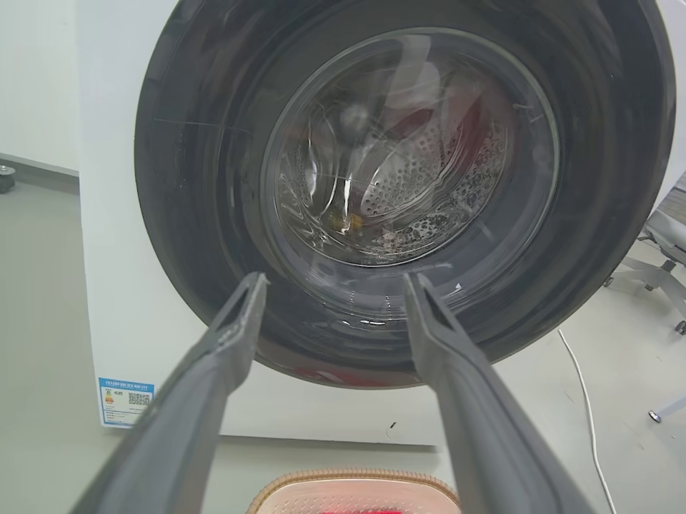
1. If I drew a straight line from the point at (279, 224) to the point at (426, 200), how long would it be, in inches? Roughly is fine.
7 in
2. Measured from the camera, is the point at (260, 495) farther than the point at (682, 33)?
yep
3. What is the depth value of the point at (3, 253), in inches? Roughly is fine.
28 in
